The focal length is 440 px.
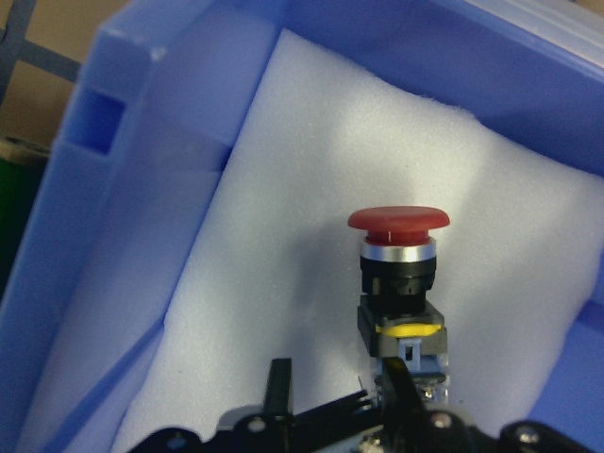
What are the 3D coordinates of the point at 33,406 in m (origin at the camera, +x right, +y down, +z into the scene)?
(-0.055, 0.037, 0.089)

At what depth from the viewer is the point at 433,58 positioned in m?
0.172

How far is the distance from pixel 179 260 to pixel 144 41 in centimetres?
11.5

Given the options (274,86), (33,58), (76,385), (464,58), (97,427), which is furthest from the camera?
(33,58)

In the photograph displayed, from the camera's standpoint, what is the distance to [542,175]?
0.640ft

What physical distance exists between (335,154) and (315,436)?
0.369 ft

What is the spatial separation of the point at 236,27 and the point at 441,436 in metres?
0.118

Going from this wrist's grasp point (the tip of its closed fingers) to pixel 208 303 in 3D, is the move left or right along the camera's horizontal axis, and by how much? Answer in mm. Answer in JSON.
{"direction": "left", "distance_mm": 55}

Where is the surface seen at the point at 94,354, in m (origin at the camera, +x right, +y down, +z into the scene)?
(-0.056, 0.034, 0.118)

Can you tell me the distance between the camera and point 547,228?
19.8 cm

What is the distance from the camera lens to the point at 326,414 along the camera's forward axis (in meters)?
0.143

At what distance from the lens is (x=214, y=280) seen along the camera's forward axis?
197 millimetres

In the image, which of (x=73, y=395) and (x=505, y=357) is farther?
(x=505, y=357)

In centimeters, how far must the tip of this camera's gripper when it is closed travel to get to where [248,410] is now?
4.4

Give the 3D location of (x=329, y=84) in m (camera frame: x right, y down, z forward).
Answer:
(0.011, -0.061, 0.188)

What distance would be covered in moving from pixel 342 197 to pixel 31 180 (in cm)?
11.9

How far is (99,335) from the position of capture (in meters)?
0.115

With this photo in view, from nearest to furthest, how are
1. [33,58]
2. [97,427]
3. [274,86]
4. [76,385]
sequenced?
[76,385] → [97,427] → [274,86] → [33,58]

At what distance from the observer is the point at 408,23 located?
160mm

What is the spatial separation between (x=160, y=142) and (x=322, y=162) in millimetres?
101

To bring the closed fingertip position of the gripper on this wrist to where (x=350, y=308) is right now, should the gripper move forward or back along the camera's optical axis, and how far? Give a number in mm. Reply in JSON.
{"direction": "forward", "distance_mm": 41}

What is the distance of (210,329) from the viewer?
0.199 m

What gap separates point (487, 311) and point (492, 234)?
0.036 meters

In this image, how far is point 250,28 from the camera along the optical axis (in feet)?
0.447

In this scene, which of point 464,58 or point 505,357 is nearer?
point 464,58

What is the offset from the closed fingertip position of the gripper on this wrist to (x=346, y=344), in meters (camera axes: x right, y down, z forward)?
(0.008, -0.003, 0.042)

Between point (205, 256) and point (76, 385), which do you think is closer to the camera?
point (76, 385)
